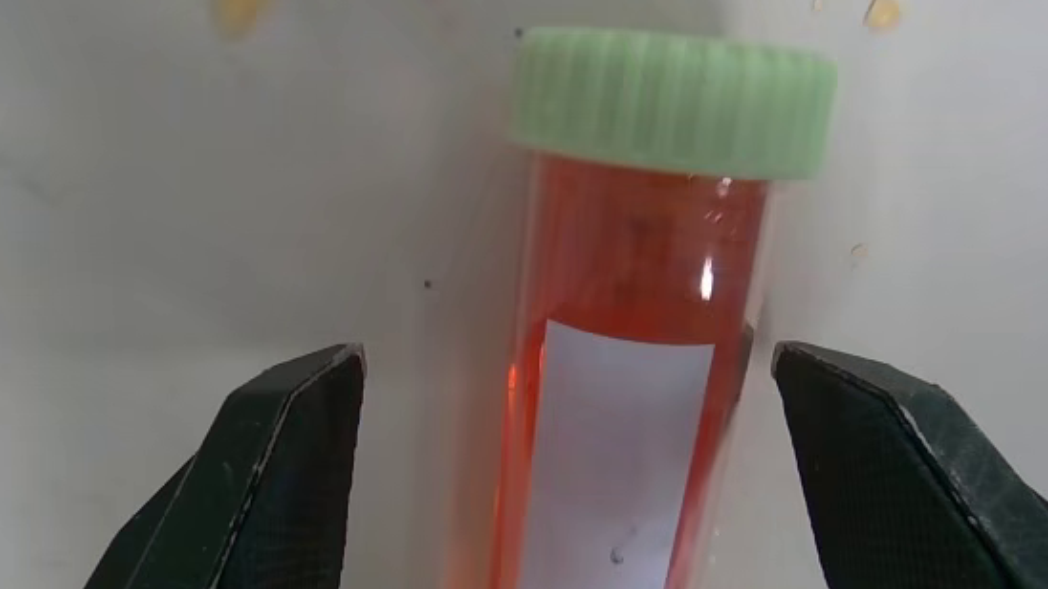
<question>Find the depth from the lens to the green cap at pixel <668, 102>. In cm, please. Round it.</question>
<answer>approximately 8 cm</answer>
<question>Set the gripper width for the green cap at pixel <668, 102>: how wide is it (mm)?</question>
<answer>approximately 14 mm</answer>
